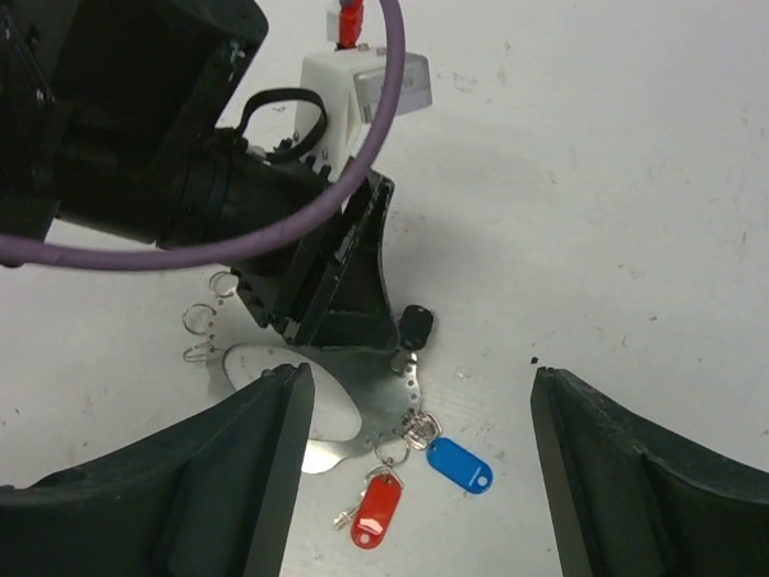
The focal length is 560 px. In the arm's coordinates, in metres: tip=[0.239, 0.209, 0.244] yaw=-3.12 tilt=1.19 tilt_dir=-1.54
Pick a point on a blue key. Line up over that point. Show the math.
Blue key: pixel (452, 460)
Where the gripper would land: (436, 442)
Gap right in the picture ≈ 0.011 m
Gap up in the picture ≈ -0.011 m
Picture right, in the arm's axes = (cos(yaw), sin(yaw)) = (cos(-3.12), sin(-3.12)) = (-1.000, -0.022)
Picture up, in the arm's axes = (-sin(yaw), cos(yaw)) = (0.022, -1.000)
Move = gap right × picture right + gap up × picture up = 0.011 × (-1.000, -0.022) + (-0.011) × (0.022, -1.000) = (-0.011, 0.011) m
Target = tip + move = (0.239, 0.209) + (-0.011, 0.011) = (0.228, 0.220) m
Length of the move = √((-0.011)² + 0.011²) = 0.016 m
Already lined up (within 0.02 m)? 0.016 < 0.02, so yes
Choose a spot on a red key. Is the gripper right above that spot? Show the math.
Red key: pixel (384, 488)
Where the gripper would land: (436, 442)
Gap right in the picture ≈ -0.035 m
Gap up in the picture ≈ -0.029 m
Picture right, in the arm's axes = (cos(yaw), sin(yaw)) = (cos(-3.12), sin(-3.12)) = (-1.000, -0.022)
Picture up, in the arm's axes = (-sin(yaw), cos(yaw)) = (0.022, -1.000)
Move = gap right × picture right + gap up × picture up = -0.035 × (-1.000, -0.022) + (-0.029) × (0.022, -1.000) = (0.034, 0.030) m
Target = tip + move = (0.239, 0.209) + (0.034, 0.030) = (0.273, 0.239) m
Length of the move = √(0.034² + 0.030²) = 0.045 m
Lined up (within 0.02 m)? 0.045 ≥ 0.02, so no
